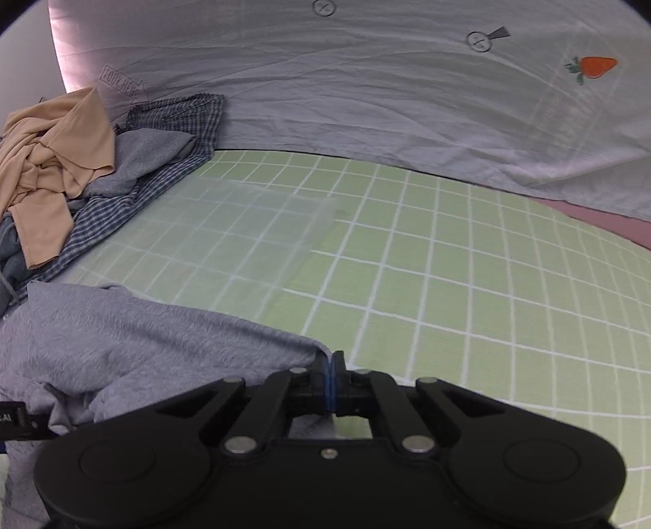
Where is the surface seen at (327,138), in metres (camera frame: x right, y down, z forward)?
(-0.007, -0.184, 0.360)

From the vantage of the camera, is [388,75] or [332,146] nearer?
[388,75]

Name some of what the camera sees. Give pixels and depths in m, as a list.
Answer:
- mat [448,265]: 0.235 m
- pale sheet [366,102]: 0.324 m

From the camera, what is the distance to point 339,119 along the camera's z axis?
344 millimetres

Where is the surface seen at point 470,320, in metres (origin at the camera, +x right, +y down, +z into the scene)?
(0.099, 0.027, 0.201)

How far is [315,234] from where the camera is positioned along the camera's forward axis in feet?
0.871

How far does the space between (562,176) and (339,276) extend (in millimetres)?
299

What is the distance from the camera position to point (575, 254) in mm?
234

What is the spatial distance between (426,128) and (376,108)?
0.214 feet

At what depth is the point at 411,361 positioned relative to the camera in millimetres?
185

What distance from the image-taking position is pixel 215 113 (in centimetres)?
37.8

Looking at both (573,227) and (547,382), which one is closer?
(547,382)

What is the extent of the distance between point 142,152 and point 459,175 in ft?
1.401

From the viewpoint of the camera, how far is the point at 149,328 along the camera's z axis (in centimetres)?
16.7

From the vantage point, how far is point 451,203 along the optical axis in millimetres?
288

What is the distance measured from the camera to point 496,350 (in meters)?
0.184

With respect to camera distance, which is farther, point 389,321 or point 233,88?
point 233,88

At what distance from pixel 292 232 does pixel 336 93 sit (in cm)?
20.4
